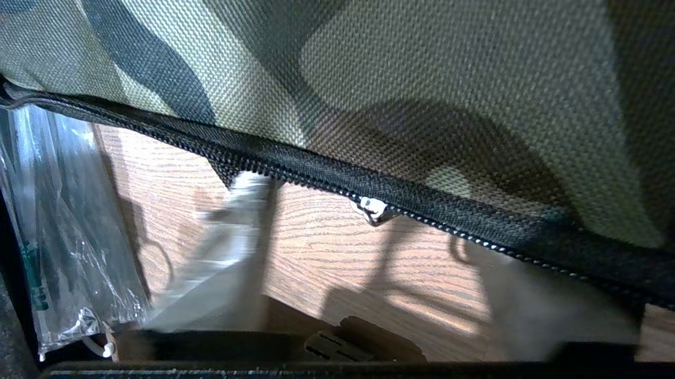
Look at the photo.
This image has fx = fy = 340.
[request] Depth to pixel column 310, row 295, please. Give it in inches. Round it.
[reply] Roughly 14 in.
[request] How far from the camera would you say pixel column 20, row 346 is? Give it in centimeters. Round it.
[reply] 45 cm.
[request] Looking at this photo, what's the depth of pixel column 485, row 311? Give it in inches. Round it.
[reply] 10 in, roughly.
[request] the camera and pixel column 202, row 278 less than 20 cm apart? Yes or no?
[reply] No
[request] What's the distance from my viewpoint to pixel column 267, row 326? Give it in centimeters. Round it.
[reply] Estimated at 39 cm.
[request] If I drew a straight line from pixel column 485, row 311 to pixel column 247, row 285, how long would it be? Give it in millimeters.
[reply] I get 251 mm.
